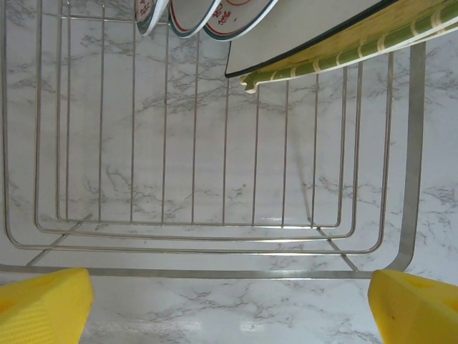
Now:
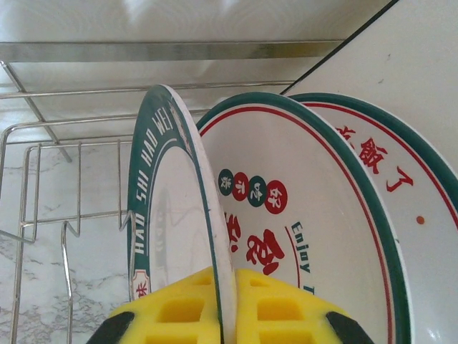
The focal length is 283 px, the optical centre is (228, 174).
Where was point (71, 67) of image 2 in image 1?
out of view
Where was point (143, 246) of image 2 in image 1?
out of view
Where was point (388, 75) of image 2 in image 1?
out of view
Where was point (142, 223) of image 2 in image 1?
out of view
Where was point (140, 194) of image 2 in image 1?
out of view
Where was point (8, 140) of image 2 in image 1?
out of view
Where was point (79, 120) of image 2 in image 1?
out of view
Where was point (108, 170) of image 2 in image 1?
out of view
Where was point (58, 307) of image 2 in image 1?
out of view
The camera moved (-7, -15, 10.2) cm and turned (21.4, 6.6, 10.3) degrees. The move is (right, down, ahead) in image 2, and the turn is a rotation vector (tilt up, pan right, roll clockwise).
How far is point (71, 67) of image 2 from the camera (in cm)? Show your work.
In image 1: out of view, so can't triangulate
Depth by eye ≈ 17.7 cm
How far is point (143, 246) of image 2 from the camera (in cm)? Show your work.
In image 1: out of view, so can't triangulate
Depth by eye ≈ 20.2 cm
